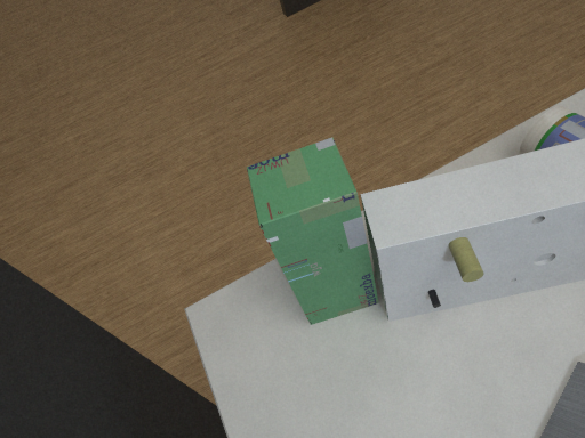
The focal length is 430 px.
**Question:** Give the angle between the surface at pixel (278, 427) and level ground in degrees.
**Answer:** Approximately 0°.

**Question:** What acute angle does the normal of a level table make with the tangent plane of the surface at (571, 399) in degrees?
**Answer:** Approximately 54°.

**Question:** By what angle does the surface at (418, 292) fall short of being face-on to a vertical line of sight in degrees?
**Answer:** Approximately 90°.

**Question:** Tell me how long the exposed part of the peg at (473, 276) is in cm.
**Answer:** Approximately 3 centimetres.

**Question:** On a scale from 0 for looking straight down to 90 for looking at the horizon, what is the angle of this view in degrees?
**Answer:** Approximately 40°.

